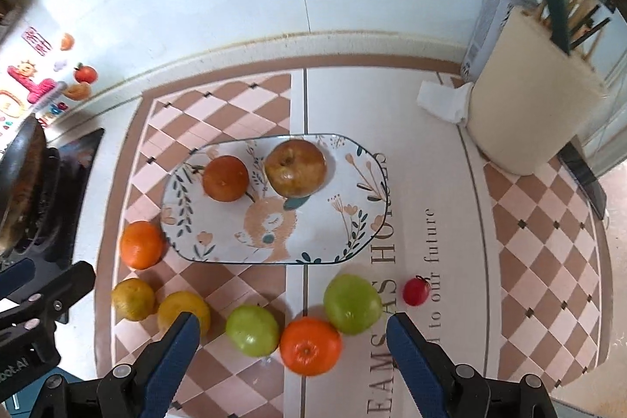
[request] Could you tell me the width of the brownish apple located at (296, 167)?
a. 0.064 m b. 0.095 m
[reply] a
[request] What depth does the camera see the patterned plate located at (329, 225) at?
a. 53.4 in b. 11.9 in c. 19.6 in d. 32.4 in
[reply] b
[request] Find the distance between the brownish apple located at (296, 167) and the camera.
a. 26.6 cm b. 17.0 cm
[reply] a
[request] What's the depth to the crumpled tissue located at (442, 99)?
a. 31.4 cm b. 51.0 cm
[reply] a
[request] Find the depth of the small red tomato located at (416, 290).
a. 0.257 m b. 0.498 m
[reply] a
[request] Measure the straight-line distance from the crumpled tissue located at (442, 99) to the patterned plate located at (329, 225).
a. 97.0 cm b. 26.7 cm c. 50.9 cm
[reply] b
